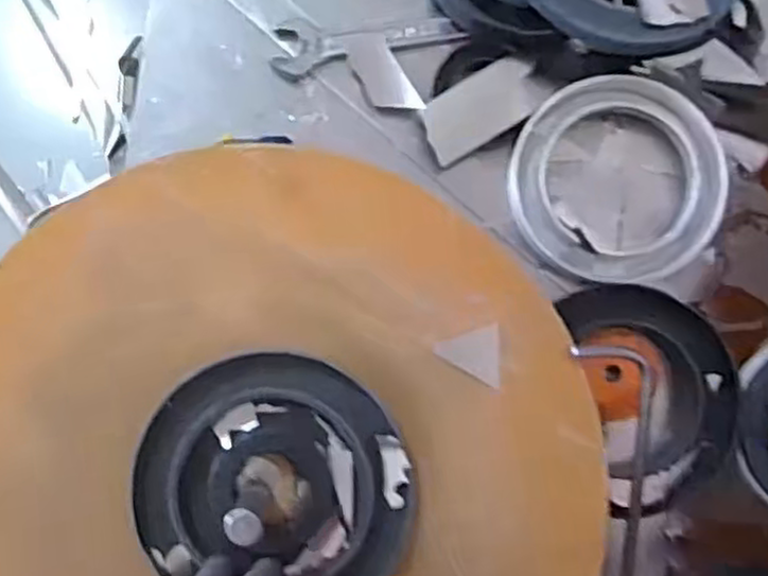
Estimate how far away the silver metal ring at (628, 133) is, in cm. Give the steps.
Endpoints: (506, 178), (731, 178)
Physical span ~ 14.6 cm
Span in the image = 731 - 506 = 225 px
Focal length ~ 740 px
Distance from the camera = focal length * physical span / span in the image = 740 * 14.6 / 225 = 48.0 cm
